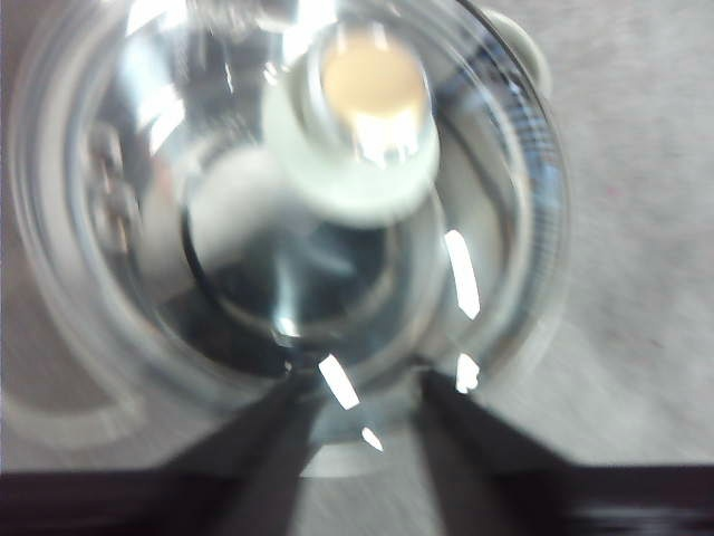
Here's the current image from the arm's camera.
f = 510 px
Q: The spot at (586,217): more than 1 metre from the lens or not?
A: no
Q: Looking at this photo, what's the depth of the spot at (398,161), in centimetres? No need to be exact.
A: 19
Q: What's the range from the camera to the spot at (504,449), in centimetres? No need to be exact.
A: 8
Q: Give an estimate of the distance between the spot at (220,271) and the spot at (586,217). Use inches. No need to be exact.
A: 13
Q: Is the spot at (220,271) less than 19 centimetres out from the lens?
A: no
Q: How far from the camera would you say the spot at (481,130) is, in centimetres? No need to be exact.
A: 28
